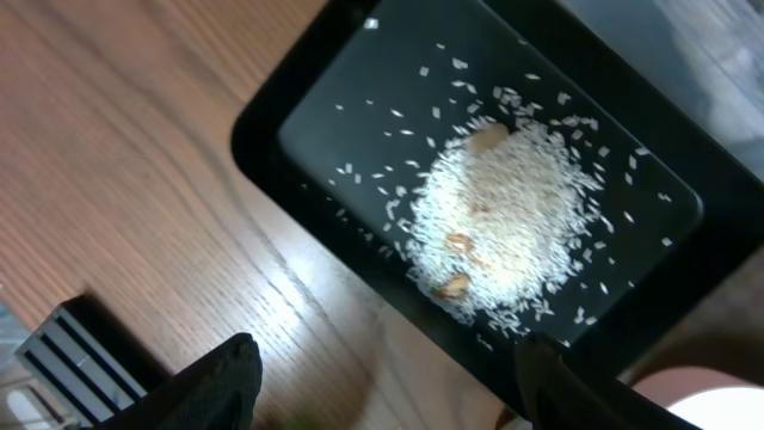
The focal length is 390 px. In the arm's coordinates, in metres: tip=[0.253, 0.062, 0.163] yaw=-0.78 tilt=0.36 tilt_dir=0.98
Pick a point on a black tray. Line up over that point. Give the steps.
Black tray: at (349, 66)
Going straight down, the gripper lands at: (401, 238)
Offset right in the image ≈ -0.036 m
Offset up in the image ≈ 0.115 m
Image right, in the arm's axes = (cos(yaw), sin(yaw)) = (cos(-0.78), sin(-0.78)) = (0.711, -0.703)
Image up, in the arm's axes = (-sin(yaw), cos(yaw)) = (0.703, 0.711)
Move = offset right · image right + offset up · image up = -0.036 · (0.711, -0.703) + 0.115 · (0.703, 0.711) = (0.055, 0.107) m
New position = tip + move = (0.253, 0.062) + (0.055, 0.107) = (0.308, 0.169) m
Distance to move = √(0.055² + 0.107²) = 0.120 m
Lined up before moving (within 0.02 m)? 0.120 ≥ 0.02, so no
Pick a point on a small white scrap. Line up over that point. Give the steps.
Small white scrap: at (373, 23)
Going straight down, the gripper lands at: (401, 238)
Offset right in the image ≈ -0.020 m
Offset up in the image ≈ 0.142 m
Image right, in the arm's axes = (cos(yaw), sin(yaw)) = (cos(-0.78), sin(-0.78)) = (0.711, -0.703)
Image up, in the arm's axes = (-sin(yaw), cos(yaw)) = (0.703, 0.711)
Move = offset right · image right + offset up · image up = -0.020 · (0.711, -0.703) + 0.142 · (0.703, 0.711) = (0.086, 0.115) m
New position = tip + move = (0.253, 0.062) + (0.086, 0.115) = (0.339, 0.177) m
Distance to move = √(0.086² + 0.115²) = 0.144 m
Lined up before moving (within 0.02 m)? 0.144 ≥ 0.02, so no
